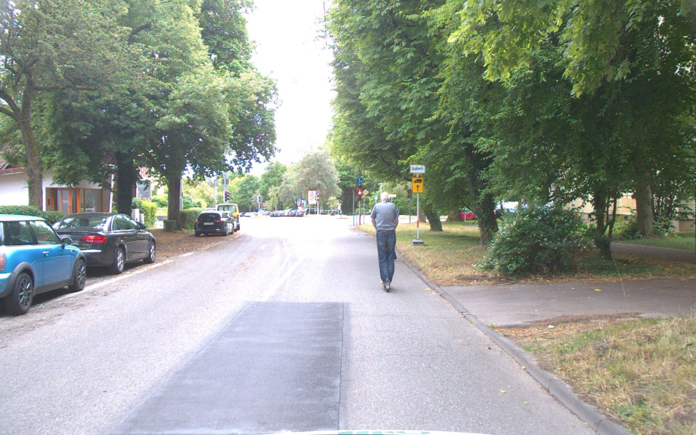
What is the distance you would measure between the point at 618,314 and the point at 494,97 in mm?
5998

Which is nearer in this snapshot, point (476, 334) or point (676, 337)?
point (676, 337)

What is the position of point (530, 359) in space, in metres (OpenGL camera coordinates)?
(1.81, -1.41, -5.98)

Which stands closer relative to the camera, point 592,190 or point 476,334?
point 476,334

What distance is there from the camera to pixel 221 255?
65.2ft

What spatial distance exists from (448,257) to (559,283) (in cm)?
478

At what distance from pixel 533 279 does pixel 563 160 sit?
9.01 feet

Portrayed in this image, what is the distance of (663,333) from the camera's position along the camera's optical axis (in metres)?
6.39

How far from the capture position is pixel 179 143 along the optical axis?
25728 mm

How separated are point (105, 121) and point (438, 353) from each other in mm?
20767

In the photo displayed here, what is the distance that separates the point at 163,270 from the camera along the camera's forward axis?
15.1 meters

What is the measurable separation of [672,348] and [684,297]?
4.81 metres

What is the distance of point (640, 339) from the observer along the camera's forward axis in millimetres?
6244

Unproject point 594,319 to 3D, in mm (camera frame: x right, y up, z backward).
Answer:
(3356, -1394, -8150)

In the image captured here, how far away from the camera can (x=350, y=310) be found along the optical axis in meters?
9.25

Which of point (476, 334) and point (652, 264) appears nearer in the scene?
point (476, 334)

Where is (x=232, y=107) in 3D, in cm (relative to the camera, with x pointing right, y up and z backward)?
(-500, 416, -2408)

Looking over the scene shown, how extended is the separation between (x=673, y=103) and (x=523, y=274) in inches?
254

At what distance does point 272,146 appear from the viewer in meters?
36.7

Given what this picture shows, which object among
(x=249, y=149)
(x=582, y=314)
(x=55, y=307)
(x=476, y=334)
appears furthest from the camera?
(x=249, y=149)

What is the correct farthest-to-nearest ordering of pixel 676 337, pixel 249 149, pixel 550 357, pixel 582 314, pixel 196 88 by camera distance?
pixel 249 149 → pixel 196 88 → pixel 582 314 → pixel 676 337 → pixel 550 357

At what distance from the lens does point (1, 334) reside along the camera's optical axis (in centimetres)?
740

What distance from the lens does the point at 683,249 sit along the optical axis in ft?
59.5
